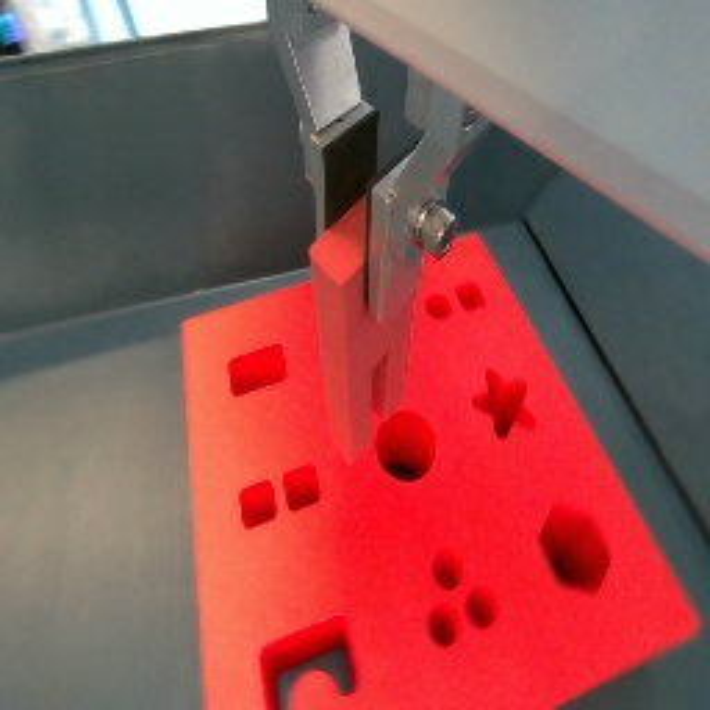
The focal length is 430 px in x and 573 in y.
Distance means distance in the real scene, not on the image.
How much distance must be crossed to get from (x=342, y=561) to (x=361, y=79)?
0.267 m

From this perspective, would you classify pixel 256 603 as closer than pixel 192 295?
Yes

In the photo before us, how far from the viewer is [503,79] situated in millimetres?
70

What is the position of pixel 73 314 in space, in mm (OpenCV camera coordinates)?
(-233, -26, 365)

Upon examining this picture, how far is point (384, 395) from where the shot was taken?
7.89 inches

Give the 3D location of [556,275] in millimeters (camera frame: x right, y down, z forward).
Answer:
(188, -53, 387)

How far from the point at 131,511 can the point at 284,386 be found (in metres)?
0.123

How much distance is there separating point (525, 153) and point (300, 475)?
30.0 cm

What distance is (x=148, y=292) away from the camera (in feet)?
1.218

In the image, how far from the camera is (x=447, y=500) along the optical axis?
235 mm

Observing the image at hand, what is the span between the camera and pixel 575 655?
0.198 m

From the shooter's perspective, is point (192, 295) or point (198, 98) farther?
point (192, 295)

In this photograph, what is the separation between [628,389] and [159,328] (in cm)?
37.1

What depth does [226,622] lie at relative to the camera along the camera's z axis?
207mm

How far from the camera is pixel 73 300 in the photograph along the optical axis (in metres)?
0.360

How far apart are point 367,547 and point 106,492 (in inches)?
7.40

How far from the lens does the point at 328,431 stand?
257mm

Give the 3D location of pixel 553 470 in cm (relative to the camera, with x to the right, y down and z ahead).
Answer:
(11.6, 4.9, 24.2)

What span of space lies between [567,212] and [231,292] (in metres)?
0.303

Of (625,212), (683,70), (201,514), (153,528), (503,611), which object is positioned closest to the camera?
(683,70)

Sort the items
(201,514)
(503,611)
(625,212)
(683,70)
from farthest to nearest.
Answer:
1. (625,212)
2. (201,514)
3. (503,611)
4. (683,70)

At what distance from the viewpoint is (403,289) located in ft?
0.481

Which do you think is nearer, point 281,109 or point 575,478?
point 575,478
